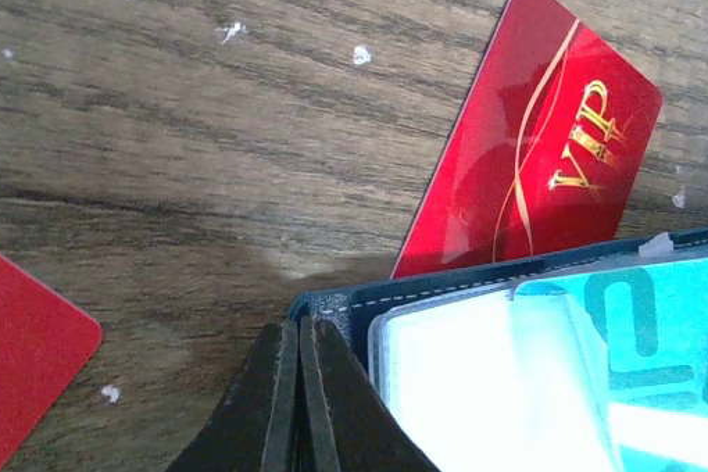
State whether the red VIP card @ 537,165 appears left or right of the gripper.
Right, I think.
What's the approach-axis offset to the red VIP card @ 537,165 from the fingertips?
3.7 centimetres from the fingertips.
